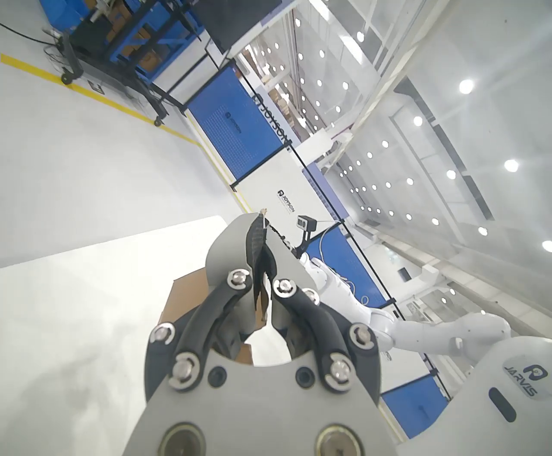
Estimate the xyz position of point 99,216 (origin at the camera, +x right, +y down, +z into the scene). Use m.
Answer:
(-0.862, -0.080, 1.053)

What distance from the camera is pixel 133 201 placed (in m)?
1.319

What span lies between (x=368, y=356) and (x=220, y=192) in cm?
284.1

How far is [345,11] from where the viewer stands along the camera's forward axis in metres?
3.580

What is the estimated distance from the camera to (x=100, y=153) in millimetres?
1297

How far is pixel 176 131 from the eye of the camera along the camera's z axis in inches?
103.98

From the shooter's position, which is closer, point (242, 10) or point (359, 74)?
point (242, 10)

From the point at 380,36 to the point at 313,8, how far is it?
1.617m

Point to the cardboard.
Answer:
[185, 293]

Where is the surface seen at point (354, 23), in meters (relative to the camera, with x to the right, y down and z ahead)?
(1.734, -3.953, 3.632)

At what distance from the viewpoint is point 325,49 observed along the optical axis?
4.609 metres

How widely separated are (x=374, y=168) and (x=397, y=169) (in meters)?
0.887

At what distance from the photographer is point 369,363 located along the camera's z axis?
0.211 feet

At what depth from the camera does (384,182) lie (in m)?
6.352

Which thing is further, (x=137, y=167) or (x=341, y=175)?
(x=341, y=175)

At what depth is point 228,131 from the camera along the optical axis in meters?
3.184

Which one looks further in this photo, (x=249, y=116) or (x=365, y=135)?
(x=365, y=135)

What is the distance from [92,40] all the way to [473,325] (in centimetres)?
272.8
